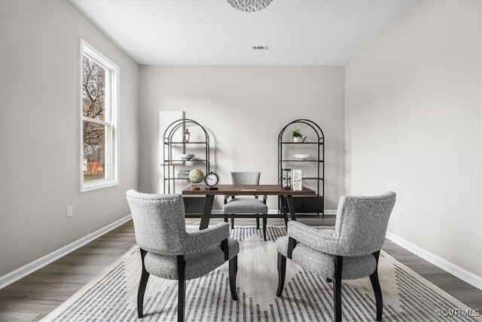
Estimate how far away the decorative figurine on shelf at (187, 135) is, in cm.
464.5
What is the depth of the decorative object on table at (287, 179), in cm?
299.0
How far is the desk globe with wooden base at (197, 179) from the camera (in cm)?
301.0
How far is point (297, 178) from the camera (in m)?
2.81
